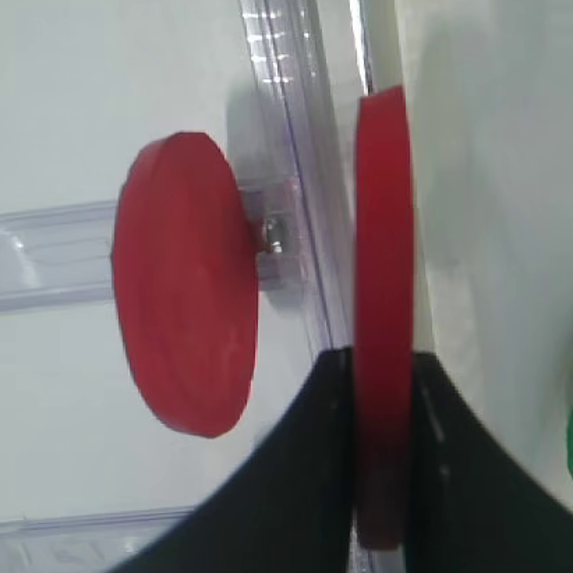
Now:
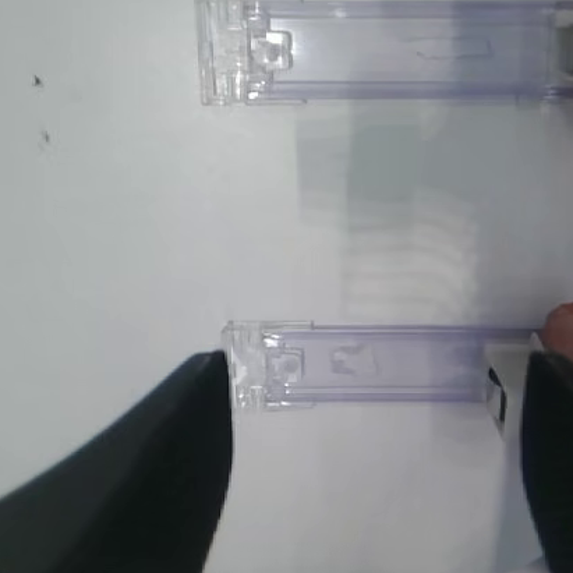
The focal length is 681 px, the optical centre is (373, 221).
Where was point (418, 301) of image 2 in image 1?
[121, 491]
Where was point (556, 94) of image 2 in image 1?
hidden
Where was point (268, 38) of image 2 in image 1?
out of view
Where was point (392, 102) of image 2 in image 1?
[28, 311]
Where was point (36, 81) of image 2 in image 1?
out of view
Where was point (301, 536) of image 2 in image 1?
out of view
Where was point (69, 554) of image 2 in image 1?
on the gripper
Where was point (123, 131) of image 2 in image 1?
out of view
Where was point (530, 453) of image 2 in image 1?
on the gripper
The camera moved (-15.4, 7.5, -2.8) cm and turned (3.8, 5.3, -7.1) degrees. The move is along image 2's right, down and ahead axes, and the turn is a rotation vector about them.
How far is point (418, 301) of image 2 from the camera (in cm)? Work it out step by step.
Match in image 1: (121, 491)
Lens distortion: small
With the camera's turn undone = (121, 491) rotated by (-3.8, -5.3, 7.1) degrees = (1, 518)
Disparity in x = 1 - 418 = -417 px
Pixels from centre = 1 - 373 = -372 px
Depth = (focal length · move right - pixels from centre · move ahead) / disparity = (681 · (-15.4) - (-372) · (-2.8)) / (-417) = (-10487.4 - 1041.6) / (-417) = -11529 / (-417) = 27.6 cm
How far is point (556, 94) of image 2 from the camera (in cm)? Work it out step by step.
Match in image 1: hidden, so can't triangulate
Estimated depth ≈ 25.5 cm
